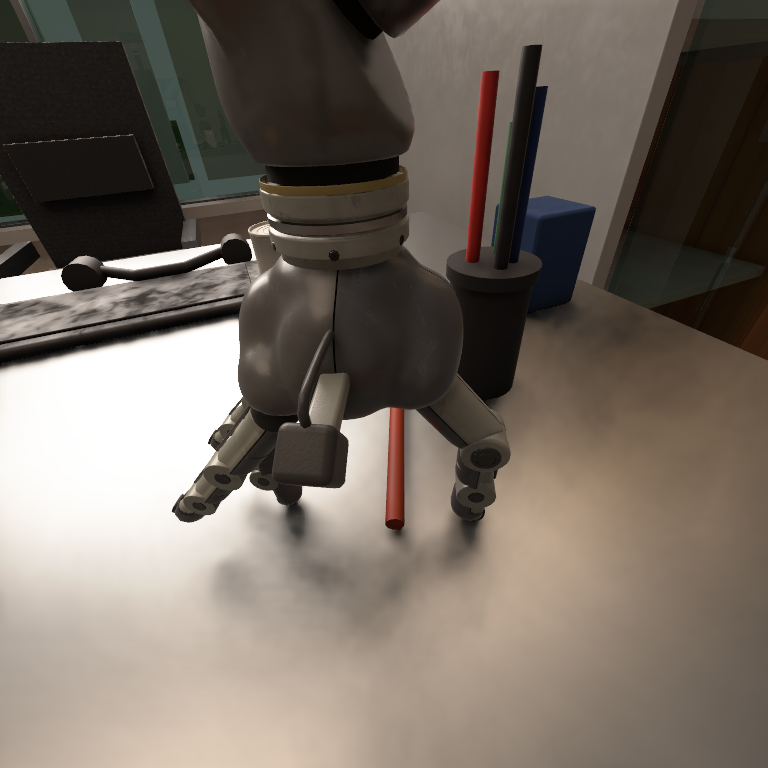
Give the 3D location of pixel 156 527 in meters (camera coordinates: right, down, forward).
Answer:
(-0.173, 0.109, 0.279)

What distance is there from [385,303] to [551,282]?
0.43 m

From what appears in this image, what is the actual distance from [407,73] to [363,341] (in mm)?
1493

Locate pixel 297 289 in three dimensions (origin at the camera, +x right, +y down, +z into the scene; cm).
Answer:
(-3.5, -3.8, 14.7)

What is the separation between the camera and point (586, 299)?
0.54m

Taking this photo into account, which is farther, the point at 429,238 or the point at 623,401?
the point at 429,238

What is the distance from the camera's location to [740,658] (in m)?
0.20

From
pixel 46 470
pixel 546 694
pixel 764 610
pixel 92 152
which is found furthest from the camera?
pixel 92 152

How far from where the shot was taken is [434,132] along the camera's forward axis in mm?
1176

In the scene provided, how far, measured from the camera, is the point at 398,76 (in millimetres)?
138

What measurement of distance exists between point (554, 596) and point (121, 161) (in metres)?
1.88

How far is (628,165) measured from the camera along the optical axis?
656 millimetres

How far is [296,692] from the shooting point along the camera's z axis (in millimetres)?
196

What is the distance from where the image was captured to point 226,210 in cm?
201.8

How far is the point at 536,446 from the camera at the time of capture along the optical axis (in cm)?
32.3

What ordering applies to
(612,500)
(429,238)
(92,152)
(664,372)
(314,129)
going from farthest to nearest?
(92,152), (429,238), (664,372), (612,500), (314,129)

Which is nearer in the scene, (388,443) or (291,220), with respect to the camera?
(291,220)

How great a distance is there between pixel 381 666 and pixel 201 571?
0.14 metres

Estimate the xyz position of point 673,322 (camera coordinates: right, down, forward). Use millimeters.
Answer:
(377, -80, 478)

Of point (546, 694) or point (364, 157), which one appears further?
point (546, 694)

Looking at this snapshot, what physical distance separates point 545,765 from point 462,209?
1230 mm

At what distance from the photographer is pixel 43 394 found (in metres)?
0.42

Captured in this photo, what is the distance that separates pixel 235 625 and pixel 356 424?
183mm
